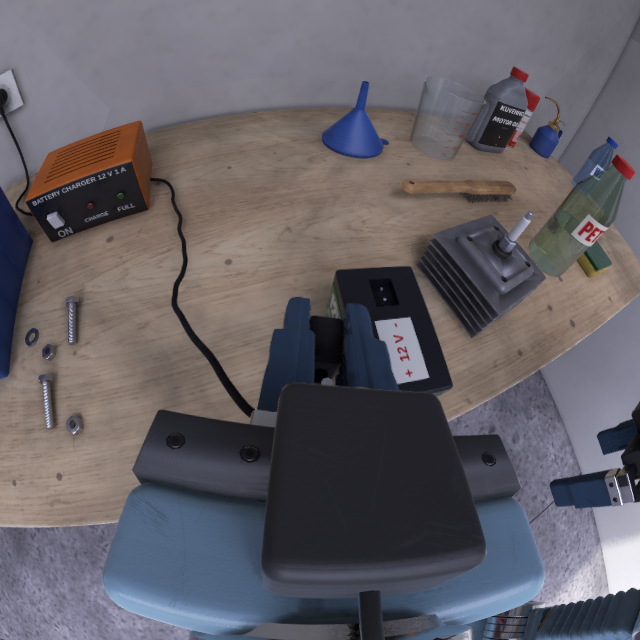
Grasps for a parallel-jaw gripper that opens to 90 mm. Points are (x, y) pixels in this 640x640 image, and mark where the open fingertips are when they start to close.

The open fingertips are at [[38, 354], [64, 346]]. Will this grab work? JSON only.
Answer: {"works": true}

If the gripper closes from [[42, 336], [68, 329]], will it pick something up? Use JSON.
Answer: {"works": false, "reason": "misses"}

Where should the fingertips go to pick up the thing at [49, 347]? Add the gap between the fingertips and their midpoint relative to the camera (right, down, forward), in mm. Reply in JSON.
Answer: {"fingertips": [[43, 368], [59, 338]], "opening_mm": 39, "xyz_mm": [-305, 38, 259]}

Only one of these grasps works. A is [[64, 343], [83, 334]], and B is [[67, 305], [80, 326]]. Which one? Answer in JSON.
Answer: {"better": "A", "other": "slips"}

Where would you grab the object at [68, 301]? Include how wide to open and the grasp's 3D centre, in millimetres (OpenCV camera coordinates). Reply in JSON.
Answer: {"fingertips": [[60, 322], [87, 308]], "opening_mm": 42, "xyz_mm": [-285, -5, 282]}

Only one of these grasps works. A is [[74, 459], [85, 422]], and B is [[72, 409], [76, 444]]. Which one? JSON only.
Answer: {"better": "B", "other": "slips"}

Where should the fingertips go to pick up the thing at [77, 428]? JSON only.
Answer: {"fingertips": [[72, 445], [80, 407]]}

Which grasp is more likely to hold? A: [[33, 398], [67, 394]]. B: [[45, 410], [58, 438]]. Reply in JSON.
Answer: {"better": "A", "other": "slips"}

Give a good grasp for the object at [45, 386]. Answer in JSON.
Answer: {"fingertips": [[40, 404], [60, 401]]}

